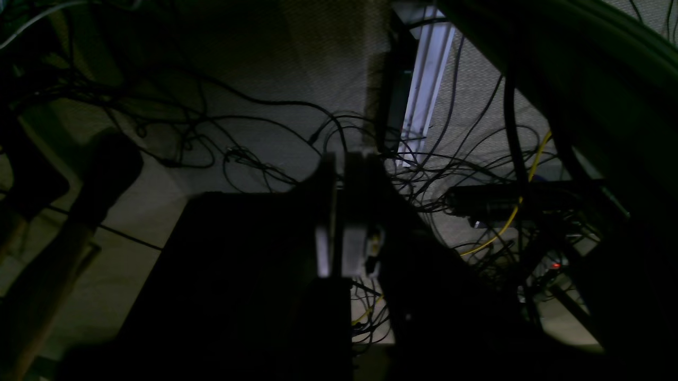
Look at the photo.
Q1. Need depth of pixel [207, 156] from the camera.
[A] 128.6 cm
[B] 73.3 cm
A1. B

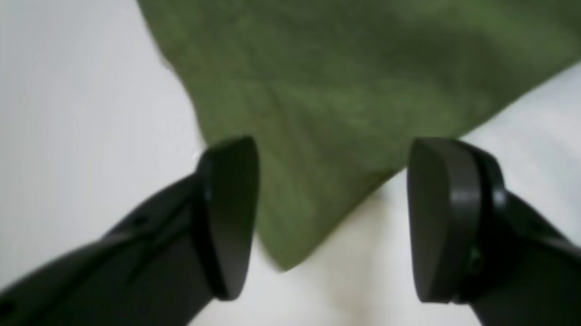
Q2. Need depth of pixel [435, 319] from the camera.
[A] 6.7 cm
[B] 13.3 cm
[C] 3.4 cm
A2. B

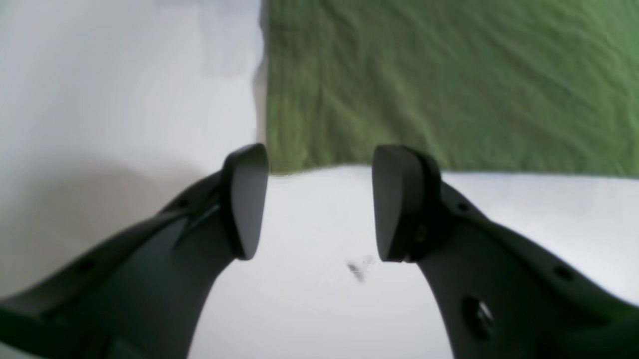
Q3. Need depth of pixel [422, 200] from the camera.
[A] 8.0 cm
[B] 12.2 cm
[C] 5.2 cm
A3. A

